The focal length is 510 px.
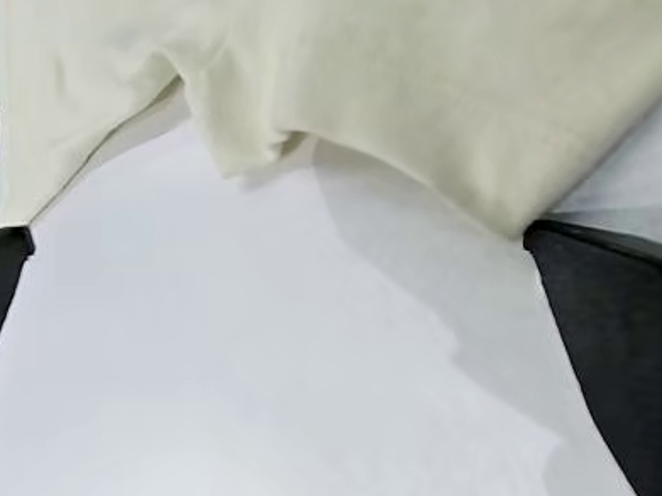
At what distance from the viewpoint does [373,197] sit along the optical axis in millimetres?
121

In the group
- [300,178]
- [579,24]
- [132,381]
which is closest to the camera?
[579,24]

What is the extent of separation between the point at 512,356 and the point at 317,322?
0.051 metres

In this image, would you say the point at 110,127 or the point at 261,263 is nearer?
the point at 261,263

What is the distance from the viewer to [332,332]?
0.129 m

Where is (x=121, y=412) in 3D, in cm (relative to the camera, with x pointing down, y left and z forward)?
(6.7, 8.6, 21.0)

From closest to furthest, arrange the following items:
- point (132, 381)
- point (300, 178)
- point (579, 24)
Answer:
point (579, 24) → point (300, 178) → point (132, 381)

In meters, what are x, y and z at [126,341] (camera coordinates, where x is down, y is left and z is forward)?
(0.039, 0.085, 0.212)

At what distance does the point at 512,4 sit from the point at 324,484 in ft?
0.380

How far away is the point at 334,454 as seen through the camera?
0.419 ft

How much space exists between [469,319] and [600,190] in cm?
3.4

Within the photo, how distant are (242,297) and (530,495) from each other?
9.2cm

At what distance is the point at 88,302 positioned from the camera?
0.241 meters

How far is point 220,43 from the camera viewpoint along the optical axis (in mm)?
165

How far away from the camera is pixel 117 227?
8.79 inches

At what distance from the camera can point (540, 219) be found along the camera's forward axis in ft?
0.317

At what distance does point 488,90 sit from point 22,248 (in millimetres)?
94

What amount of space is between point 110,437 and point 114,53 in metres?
0.168

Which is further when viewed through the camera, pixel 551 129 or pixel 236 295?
pixel 236 295

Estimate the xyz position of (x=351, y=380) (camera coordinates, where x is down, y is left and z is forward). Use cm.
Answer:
(3.2, -0.5, 12.6)

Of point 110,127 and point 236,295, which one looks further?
point 110,127

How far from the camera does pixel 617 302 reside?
70 millimetres

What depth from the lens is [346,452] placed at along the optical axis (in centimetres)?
12.5
